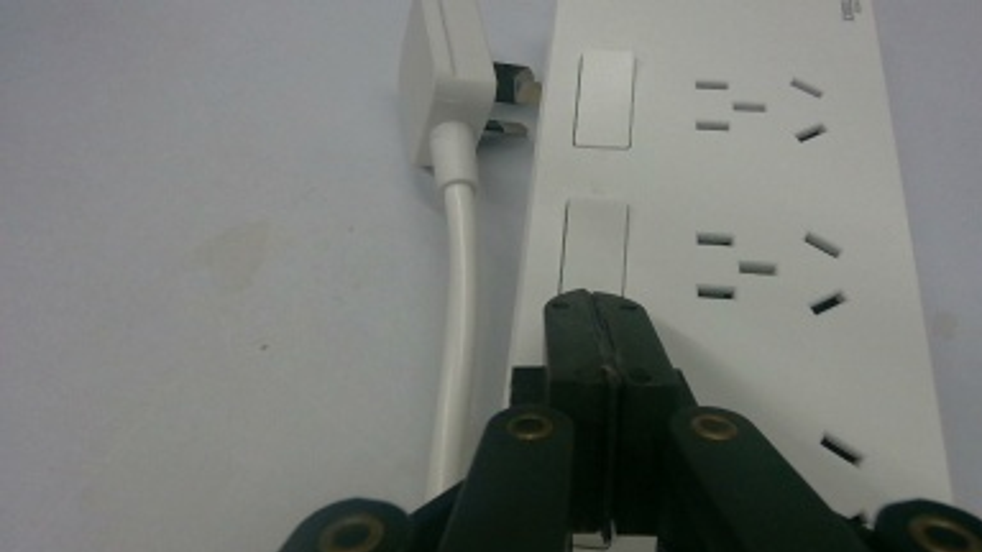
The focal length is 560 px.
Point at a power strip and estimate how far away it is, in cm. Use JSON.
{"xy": [717, 210], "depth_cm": 12.5}
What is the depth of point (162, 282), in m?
0.154
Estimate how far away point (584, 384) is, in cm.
7.6
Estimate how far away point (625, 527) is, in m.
0.078
